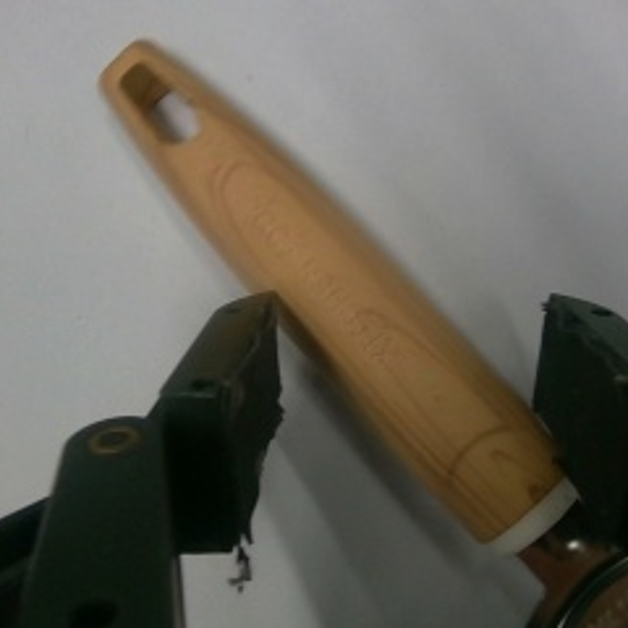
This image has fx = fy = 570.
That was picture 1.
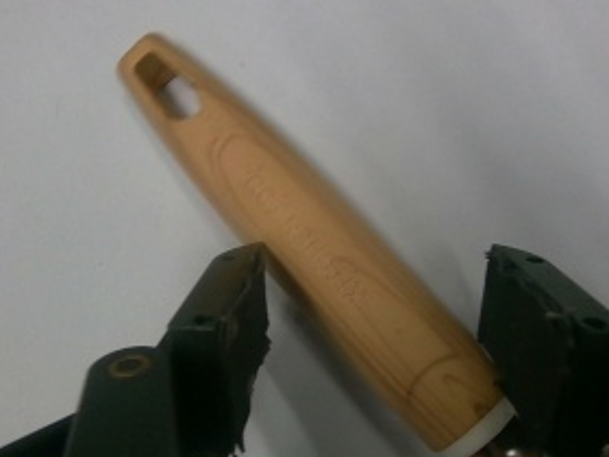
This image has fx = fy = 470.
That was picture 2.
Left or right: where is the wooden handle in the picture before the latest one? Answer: Right
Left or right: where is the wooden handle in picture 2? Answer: Right
